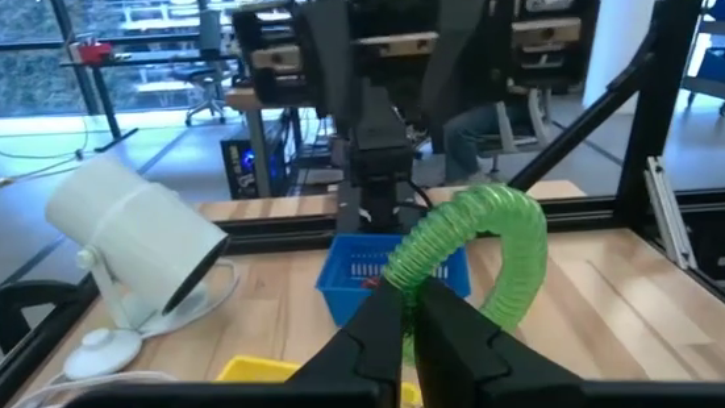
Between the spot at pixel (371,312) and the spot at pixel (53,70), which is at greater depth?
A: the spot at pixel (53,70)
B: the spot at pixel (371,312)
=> A: the spot at pixel (53,70)
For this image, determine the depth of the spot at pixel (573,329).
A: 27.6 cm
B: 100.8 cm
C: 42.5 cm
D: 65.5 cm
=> C: 42.5 cm
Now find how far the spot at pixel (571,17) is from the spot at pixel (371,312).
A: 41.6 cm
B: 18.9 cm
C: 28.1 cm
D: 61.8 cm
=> B: 18.9 cm
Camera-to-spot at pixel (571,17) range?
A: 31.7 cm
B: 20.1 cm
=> B: 20.1 cm
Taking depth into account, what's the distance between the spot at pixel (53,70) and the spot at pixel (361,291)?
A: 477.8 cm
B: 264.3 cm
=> A: 477.8 cm
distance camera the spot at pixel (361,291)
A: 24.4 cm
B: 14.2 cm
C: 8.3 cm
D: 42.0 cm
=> D: 42.0 cm
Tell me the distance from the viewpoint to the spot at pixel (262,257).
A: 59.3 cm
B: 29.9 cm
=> A: 59.3 cm
